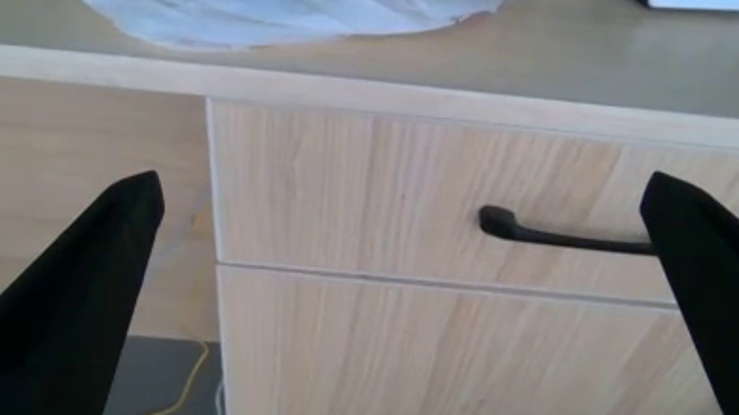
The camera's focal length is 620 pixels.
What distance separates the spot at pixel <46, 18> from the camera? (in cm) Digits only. 32.2
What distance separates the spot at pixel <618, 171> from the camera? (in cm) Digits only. 33.7
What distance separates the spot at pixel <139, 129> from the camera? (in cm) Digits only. 91.6
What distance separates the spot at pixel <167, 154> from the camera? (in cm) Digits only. 94.5
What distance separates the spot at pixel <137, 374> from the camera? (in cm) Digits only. 119.6
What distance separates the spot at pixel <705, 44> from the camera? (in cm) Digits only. 38.3
